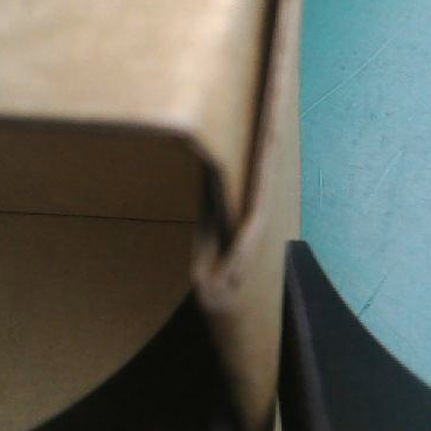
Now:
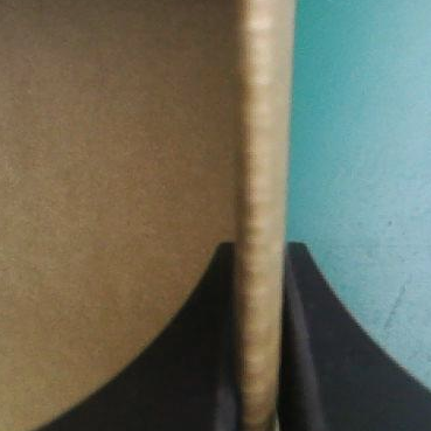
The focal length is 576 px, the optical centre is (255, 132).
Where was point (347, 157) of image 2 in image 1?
out of view
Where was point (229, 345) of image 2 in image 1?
on the gripper
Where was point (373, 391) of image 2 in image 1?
on the gripper
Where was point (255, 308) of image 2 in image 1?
moved
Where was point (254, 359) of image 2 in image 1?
moved
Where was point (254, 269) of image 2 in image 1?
moved
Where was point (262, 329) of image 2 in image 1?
moved
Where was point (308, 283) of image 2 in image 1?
on the gripper
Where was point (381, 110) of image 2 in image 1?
out of view
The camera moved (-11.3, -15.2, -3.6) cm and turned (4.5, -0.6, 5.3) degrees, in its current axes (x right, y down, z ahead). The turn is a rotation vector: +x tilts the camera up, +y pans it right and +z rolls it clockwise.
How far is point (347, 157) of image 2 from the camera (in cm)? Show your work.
Same point in image 1: out of view, so can't triangulate
Depth by eye ≈ 38.9 cm
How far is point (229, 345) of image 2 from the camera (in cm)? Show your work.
Same point in image 1: it moves with the camera, so can't triangulate
Depth by eye ≈ 8.1 cm
